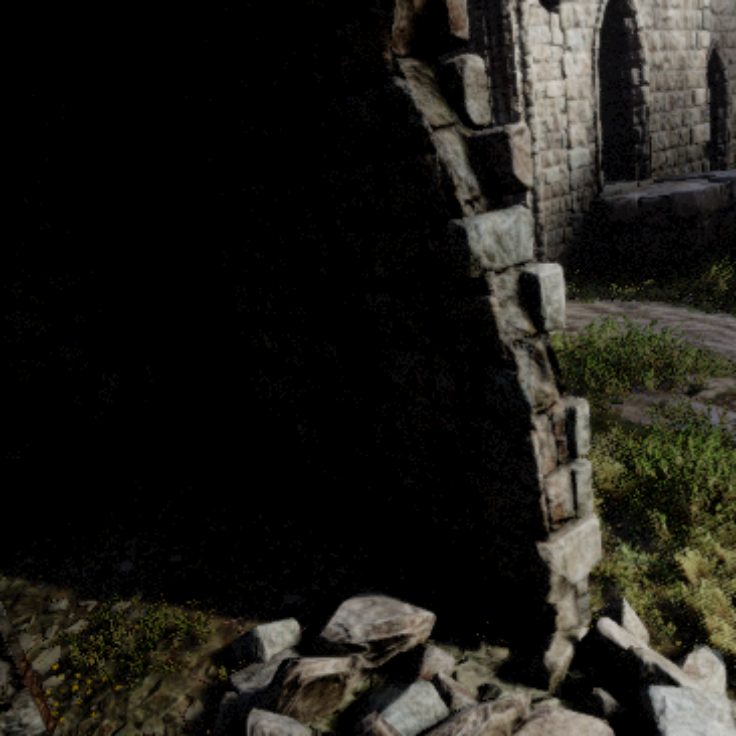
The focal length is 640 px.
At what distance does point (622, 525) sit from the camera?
5.41 meters

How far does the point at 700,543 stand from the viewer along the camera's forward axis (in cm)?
495

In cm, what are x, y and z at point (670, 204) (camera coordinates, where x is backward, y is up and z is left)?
(-1199, 303, -569)

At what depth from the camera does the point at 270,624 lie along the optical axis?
453cm

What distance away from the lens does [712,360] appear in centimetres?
791

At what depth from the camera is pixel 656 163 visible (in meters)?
14.9

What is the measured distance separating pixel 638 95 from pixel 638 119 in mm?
486

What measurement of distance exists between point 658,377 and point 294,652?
17.9 feet

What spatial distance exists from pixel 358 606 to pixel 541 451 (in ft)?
5.51

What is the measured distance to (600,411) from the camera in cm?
728

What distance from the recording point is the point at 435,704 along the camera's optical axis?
10.8 feet

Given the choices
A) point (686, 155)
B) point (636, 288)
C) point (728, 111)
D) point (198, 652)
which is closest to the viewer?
point (198, 652)

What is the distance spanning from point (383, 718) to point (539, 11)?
40.3 ft

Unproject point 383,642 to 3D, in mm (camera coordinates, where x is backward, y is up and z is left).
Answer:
(-3999, -1759, -106)

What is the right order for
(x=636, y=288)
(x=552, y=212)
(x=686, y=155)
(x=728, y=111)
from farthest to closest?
(x=728, y=111), (x=686, y=155), (x=552, y=212), (x=636, y=288)

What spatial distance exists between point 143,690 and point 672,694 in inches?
136

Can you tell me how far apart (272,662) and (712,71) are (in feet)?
68.1

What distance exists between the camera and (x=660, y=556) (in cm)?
494

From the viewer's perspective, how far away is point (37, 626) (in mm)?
5285

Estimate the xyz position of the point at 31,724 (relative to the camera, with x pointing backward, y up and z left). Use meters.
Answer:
(-2.62, -1.47, 1.37)

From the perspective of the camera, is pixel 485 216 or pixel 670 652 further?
pixel 670 652

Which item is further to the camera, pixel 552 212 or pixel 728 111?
pixel 728 111

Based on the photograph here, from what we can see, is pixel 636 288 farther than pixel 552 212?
No
